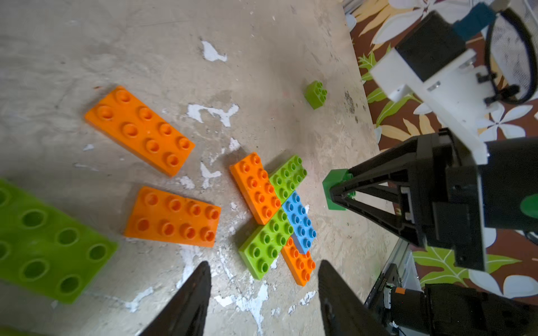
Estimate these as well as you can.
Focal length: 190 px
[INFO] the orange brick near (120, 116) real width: 31 millimetres
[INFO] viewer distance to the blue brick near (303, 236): 220 millimetres
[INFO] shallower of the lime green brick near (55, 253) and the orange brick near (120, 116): the lime green brick
